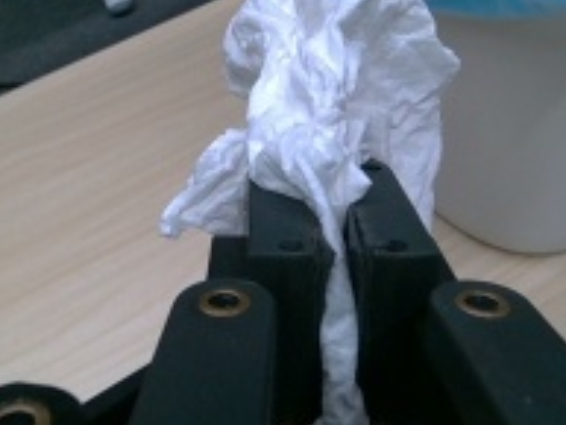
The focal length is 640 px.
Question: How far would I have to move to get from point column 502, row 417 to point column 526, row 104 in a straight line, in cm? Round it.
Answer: 20 cm

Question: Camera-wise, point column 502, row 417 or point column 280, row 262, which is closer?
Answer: Point column 502, row 417

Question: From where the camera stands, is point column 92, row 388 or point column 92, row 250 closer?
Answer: Point column 92, row 388

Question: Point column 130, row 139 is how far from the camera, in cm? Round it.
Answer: 42 cm

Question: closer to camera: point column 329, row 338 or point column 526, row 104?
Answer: Point column 329, row 338

